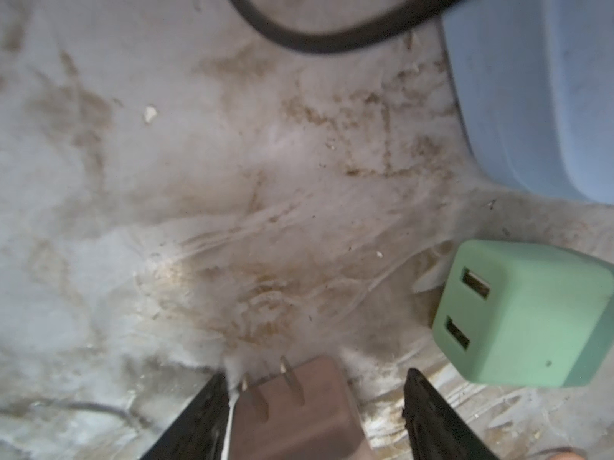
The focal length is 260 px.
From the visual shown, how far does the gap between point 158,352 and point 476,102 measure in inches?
4.60

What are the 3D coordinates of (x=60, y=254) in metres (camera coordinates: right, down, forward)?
(-0.069, 0.006, 0.073)

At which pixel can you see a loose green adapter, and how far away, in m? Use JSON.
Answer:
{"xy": [527, 314], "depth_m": 0.070}

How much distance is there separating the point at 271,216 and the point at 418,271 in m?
0.055

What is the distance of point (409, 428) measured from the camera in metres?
0.084

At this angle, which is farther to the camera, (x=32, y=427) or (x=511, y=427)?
(x=511, y=427)

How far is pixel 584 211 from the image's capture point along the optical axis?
0.303ft

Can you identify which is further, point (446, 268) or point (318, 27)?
point (446, 268)

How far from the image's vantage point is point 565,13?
4.5 centimetres

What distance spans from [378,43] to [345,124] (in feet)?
0.066

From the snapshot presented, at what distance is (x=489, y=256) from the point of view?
0.241ft

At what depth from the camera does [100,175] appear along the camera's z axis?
69mm

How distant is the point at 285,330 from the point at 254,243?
3.2cm

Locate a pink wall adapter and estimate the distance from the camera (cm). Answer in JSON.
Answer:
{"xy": [299, 409], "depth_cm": 7.8}

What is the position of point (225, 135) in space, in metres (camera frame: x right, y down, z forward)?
(-0.022, -0.024, 0.070)

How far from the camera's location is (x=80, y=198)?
0.230 ft

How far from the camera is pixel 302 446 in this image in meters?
0.069

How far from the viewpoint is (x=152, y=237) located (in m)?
0.075

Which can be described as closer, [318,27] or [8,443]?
[318,27]
